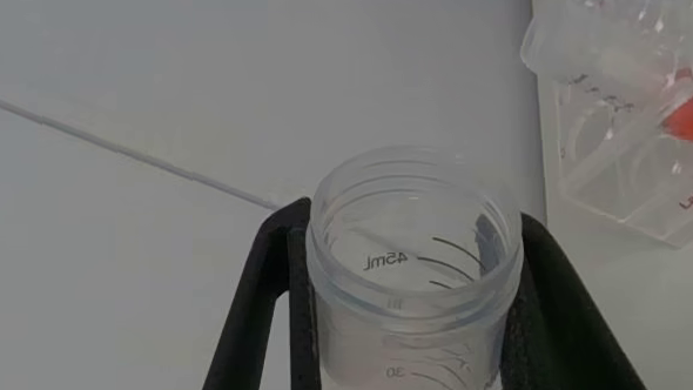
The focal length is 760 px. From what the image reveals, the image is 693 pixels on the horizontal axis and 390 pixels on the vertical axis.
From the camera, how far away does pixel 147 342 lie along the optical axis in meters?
0.350

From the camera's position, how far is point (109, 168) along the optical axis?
0.395 metres

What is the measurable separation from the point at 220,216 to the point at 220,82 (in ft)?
0.315

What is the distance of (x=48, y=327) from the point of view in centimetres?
33.4

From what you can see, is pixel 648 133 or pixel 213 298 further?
pixel 213 298

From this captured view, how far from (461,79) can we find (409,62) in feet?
0.142

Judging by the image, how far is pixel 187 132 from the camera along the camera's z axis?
429mm

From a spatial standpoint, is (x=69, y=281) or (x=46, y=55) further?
(x=46, y=55)

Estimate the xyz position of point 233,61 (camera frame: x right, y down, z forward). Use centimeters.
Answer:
(-7.0, -8.1, 47.6)

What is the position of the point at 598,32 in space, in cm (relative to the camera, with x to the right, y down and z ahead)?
(10.2, -6.6, 31.6)

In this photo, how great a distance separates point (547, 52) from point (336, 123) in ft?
0.615

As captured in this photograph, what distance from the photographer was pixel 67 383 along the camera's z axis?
12.71 inches

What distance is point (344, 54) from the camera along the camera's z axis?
0.526 m

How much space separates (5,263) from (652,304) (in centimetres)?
31.4

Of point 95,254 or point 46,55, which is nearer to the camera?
point 95,254

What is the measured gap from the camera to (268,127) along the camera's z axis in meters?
0.458

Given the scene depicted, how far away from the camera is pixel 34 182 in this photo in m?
0.372

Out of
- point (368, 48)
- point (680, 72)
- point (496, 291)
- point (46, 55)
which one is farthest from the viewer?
point (368, 48)

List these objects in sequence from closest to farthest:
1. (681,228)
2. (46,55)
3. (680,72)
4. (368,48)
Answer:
(680,72) → (681,228) → (46,55) → (368,48)

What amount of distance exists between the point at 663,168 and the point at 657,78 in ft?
0.146

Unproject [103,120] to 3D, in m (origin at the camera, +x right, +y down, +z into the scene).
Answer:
(-0.130, -0.039, 0.409)

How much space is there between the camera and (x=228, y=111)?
451mm

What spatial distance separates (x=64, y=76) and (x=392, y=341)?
0.354 meters
